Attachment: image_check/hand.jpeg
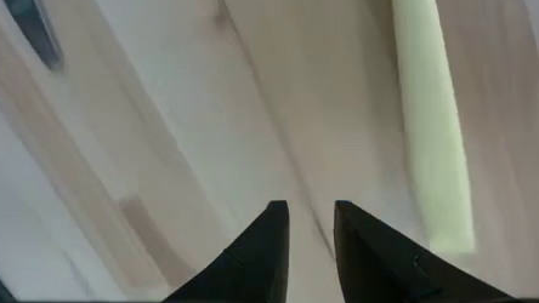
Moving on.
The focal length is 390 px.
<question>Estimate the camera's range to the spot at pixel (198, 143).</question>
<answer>Roughly 0.16 m.</answer>
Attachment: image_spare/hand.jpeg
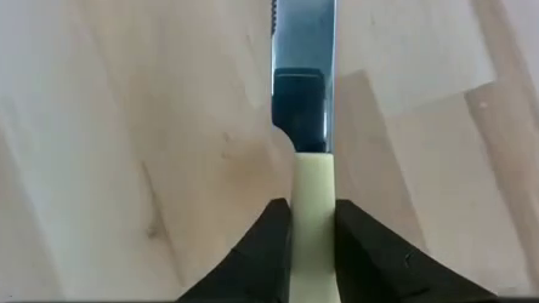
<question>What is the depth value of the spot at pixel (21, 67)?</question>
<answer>0.15 m from the camera.</answer>
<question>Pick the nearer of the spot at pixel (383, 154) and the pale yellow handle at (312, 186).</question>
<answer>The pale yellow handle at (312, 186) is closer.</answer>
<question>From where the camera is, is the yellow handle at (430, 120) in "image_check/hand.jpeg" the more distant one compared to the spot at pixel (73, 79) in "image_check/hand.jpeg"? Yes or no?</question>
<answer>no</answer>
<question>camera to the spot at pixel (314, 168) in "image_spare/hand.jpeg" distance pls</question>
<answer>0.10 m or so.</answer>
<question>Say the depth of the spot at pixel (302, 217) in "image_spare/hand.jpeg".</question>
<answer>I'd say 0.10 m.</answer>
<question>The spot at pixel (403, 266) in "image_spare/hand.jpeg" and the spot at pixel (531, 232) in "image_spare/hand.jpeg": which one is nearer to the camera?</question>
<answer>The spot at pixel (403, 266) in "image_spare/hand.jpeg" sits closer.</answer>
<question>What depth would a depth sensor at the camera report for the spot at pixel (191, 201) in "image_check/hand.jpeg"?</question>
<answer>The camera is 0.18 m from the spot at pixel (191, 201) in "image_check/hand.jpeg".</answer>
